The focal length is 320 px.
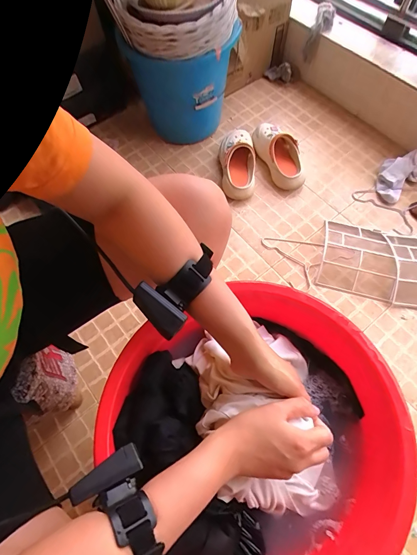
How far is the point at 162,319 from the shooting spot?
0.38 metres

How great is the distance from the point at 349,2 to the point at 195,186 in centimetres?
106.4

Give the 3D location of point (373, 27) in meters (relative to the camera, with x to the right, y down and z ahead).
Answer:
(0.531, -0.805, 1.028)

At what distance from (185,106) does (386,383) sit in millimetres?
914

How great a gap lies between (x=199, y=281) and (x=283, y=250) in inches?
26.06

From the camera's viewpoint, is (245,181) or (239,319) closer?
(239,319)

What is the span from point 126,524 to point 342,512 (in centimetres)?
30.3

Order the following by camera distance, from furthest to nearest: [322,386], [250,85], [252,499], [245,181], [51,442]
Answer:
[250,85] > [245,181] > [51,442] > [322,386] > [252,499]

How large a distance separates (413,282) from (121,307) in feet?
2.70

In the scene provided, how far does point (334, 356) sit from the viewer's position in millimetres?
501

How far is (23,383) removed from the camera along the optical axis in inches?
21.42

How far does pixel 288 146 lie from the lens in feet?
3.48

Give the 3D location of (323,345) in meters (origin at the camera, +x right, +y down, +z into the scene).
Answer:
(0.182, 0.108, 0.507)

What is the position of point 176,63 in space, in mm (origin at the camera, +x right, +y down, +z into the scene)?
(-87, -590, 880)

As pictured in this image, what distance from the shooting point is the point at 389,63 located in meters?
1.02

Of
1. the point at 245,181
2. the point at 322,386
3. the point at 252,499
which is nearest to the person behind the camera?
the point at 252,499

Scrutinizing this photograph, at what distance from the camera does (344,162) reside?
3.646 ft

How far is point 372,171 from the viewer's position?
1084 mm

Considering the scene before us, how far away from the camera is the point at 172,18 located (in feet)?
2.60

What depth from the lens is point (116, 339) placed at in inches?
34.77

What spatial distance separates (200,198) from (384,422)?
0.40 m

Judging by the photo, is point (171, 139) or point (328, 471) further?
point (171, 139)
